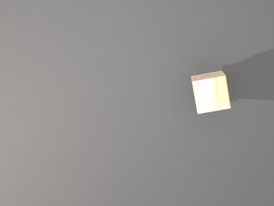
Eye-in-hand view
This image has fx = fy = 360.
I'm wondering how far pixel x=42, y=107 is from the cube at x=210, y=91.
A. 33 centimeters B. 16 centimeters
B.
Please estimate how far pixel x=48, y=0 lies from pixel x=28, y=103.
A. 27 centimeters B. 6 centimeters C. 10 centimeters D. 16 centimeters
C.
Tell me the distance from the viewpoint to pixel x=225, y=22.
A. 32 centimeters B. 16 centimeters
A.
Need to know how much deeper pixel x=42, y=107 is than the cube at x=210, y=91.
A. 24 centimeters B. 11 centimeters C. 5 centimeters D. 52 centimeters
C.
Camera-to-pixel x=213, y=100 range?
A. 31 centimeters B. 58 centimeters C. 110 centimeters
A.
70 centimeters: is pixel x=266, y=144 farther than that from the camera?
A. Yes B. No
B.
